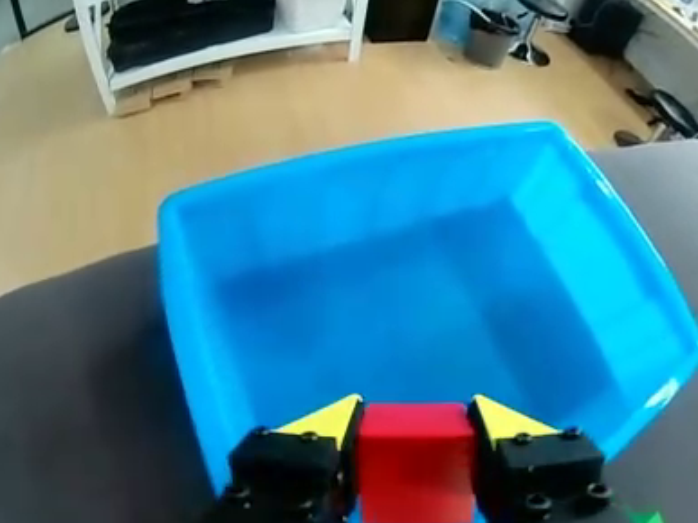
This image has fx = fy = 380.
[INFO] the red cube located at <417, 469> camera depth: 8.9 cm
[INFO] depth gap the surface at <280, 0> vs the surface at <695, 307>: 105.8 cm
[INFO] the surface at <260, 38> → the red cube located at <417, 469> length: 161.7 cm
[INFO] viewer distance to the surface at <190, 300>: 13.0 cm
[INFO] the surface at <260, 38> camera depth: 133.2 cm
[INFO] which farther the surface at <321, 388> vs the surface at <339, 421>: the surface at <321, 388>
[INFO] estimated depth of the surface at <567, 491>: 5.8 cm
